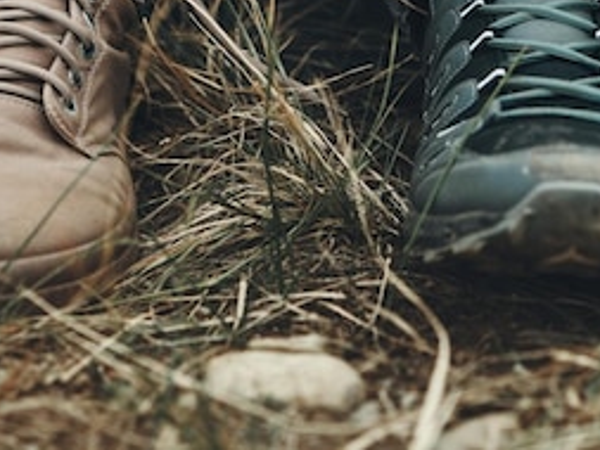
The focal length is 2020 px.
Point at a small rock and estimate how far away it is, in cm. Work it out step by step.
Location: (285, 380)
Opposite edges: (205, 370), (364, 389)
Size in the image = √((364 − 205)² + (389 − 370)²) = 160 px
Physical size ≈ 6.5 cm
Depth = focal length × physical size / size in the image = 2020 × 6.5 / 160 = 82.1 cm
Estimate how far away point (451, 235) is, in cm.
85.9
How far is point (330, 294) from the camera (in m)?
0.894
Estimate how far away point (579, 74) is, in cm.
91.0
